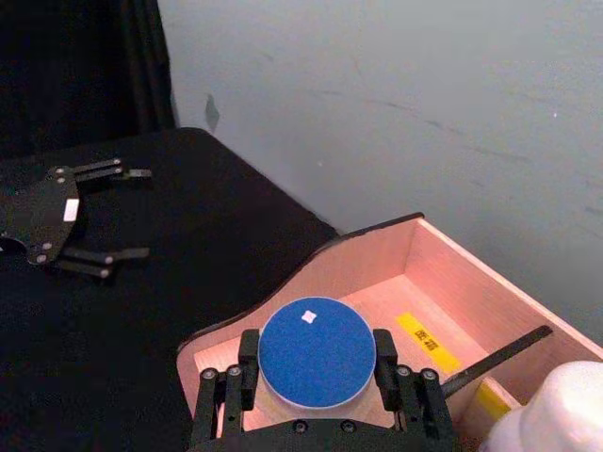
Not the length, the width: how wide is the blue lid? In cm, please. 4.6 centimeters.
